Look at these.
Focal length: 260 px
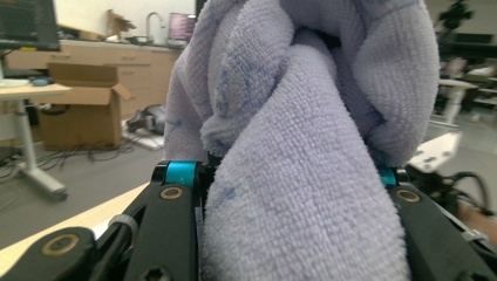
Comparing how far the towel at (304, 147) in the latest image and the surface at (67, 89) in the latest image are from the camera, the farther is the surface at (67, 89) in the latest image.
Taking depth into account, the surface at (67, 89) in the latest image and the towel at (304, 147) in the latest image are 1.55 meters apart.
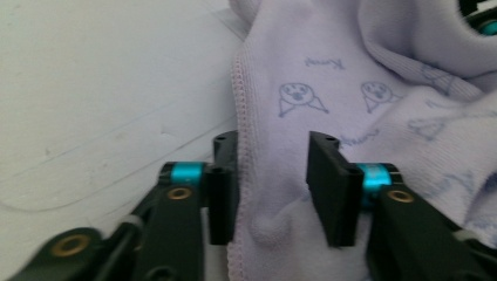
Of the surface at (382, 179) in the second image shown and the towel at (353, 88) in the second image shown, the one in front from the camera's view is the surface at (382, 179) in the second image shown.
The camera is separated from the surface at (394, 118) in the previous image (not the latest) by 0.08 meters.
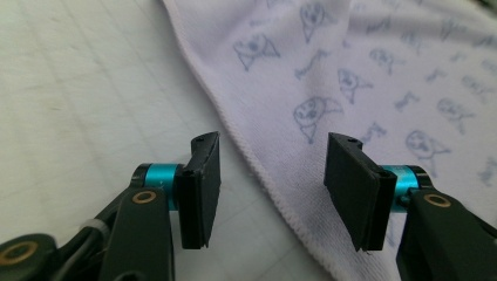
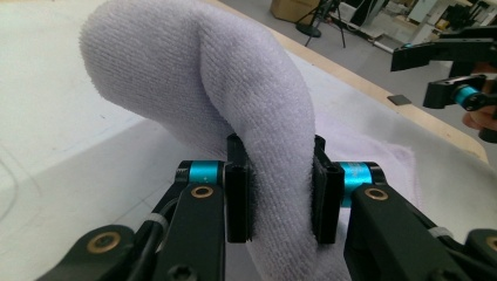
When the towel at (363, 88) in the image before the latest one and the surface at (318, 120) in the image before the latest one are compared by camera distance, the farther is the towel at (363, 88) in the image before the latest one.
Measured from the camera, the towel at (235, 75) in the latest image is 0.08 meters away.
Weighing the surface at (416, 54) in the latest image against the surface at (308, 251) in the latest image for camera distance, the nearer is the surface at (308, 251) in the latest image.
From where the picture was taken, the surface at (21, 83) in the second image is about 0.12 meters away.
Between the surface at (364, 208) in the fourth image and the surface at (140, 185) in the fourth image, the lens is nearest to the surface at (364, 208) in the fourth image.
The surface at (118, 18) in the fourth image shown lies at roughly 0.08 meters from the camera.
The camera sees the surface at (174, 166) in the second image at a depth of 0.08 meters.
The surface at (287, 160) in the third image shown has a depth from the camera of 0.10 meters.
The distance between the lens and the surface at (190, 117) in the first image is 0.10 meters.
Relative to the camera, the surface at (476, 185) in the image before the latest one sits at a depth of 0.12 meters.
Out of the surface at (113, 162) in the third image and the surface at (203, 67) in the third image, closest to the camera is the surface at (113, 162) in the third image.
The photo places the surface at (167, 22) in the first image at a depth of 3.43 meters.
